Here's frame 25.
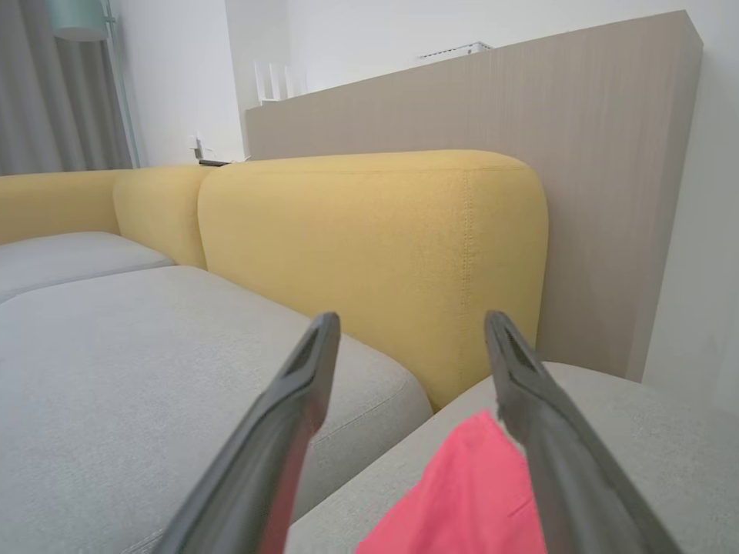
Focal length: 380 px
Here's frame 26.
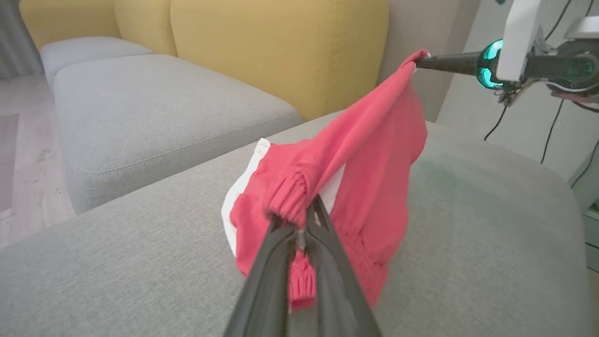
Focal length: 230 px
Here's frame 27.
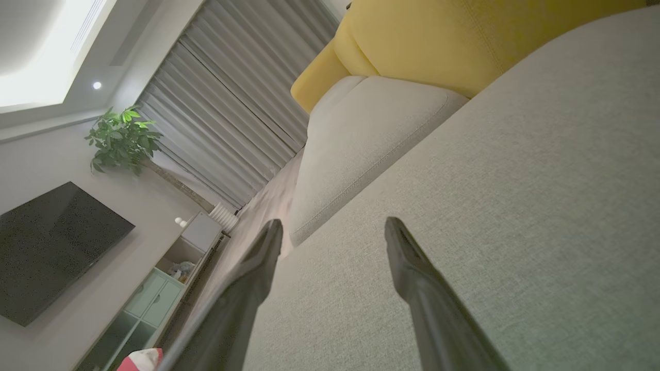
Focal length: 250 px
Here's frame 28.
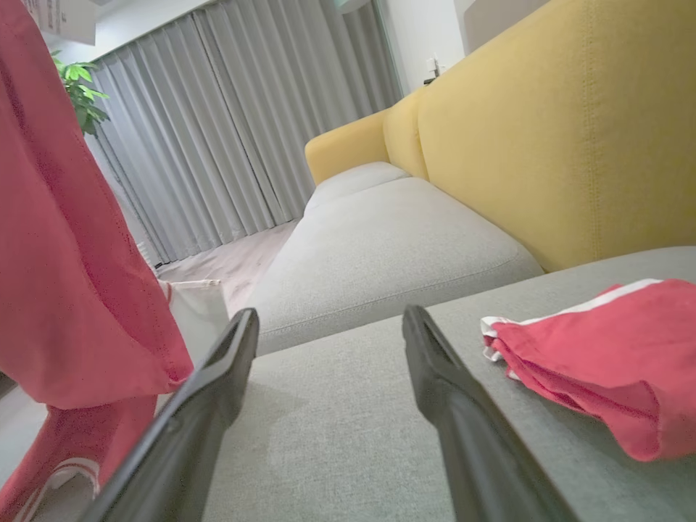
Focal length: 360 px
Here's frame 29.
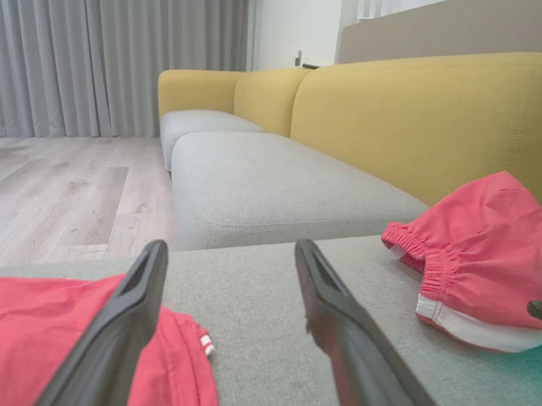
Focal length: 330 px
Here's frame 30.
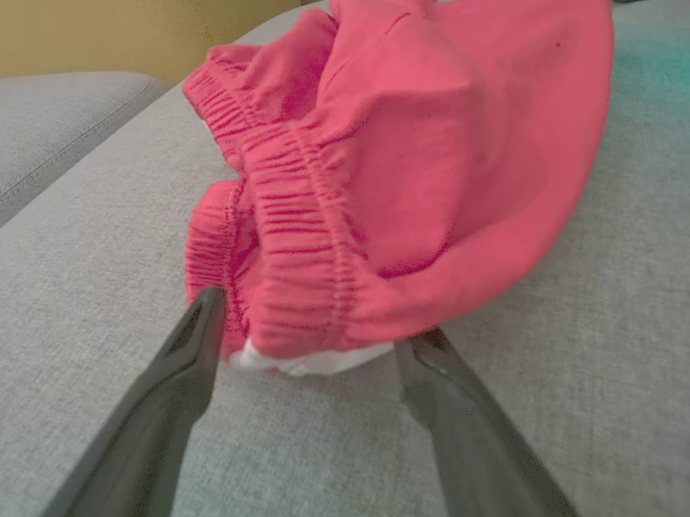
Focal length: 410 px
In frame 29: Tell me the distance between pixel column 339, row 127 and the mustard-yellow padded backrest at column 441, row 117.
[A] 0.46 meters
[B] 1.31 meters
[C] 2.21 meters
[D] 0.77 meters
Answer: A
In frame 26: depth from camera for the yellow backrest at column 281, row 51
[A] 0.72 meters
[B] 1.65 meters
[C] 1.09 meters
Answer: A
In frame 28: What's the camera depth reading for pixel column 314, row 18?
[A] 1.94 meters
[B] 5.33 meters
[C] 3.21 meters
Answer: C
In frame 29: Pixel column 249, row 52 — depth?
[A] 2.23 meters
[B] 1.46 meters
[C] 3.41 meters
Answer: C
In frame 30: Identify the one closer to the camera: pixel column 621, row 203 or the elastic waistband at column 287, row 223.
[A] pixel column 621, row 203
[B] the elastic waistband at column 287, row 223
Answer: B
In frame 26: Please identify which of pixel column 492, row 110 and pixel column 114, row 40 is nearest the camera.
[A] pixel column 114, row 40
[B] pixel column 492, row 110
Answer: B
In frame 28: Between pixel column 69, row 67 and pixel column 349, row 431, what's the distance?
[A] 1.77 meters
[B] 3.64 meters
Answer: B
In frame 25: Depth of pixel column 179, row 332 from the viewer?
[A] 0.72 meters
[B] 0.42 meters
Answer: A
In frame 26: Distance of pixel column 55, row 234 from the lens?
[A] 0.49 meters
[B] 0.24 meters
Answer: B
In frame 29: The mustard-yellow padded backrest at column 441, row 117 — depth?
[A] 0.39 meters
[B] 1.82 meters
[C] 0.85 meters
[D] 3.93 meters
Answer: C
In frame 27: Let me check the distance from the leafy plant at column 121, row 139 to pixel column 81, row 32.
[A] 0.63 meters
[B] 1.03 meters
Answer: B
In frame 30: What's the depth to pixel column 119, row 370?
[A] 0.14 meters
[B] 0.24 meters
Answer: A
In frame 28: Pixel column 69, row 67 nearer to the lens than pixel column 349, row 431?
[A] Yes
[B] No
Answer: B
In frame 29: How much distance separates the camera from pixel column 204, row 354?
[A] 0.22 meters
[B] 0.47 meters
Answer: A
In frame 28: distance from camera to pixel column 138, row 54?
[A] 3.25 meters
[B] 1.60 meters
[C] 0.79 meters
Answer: A
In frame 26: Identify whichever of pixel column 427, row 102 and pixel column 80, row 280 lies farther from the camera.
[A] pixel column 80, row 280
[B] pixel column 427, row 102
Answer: B
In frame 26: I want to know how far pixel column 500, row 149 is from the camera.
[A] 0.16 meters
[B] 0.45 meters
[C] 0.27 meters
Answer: B
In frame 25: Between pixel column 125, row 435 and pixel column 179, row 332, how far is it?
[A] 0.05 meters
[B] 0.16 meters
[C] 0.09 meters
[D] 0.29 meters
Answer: D
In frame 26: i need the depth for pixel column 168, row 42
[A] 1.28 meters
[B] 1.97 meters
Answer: A
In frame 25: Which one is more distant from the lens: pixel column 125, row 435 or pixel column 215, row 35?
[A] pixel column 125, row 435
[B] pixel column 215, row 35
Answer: B
